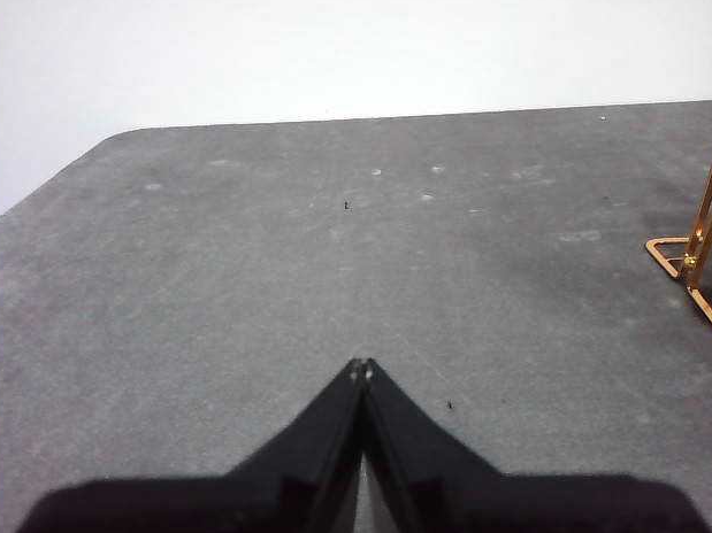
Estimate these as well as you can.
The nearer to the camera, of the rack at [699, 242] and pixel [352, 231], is the rack at [699, 242].
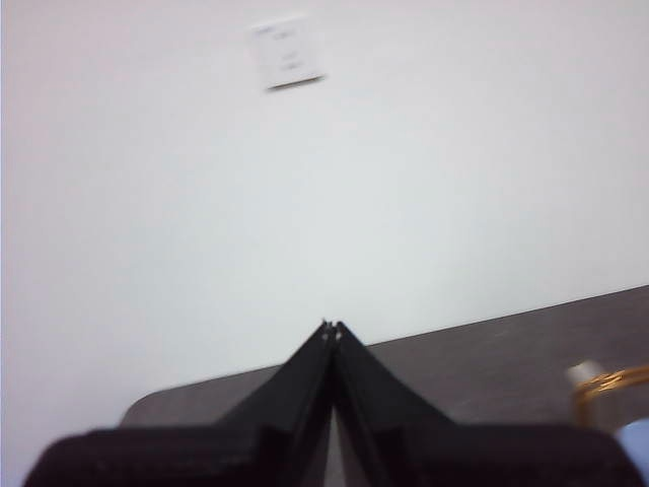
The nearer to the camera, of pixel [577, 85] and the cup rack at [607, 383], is the cup rack at [607, 383].
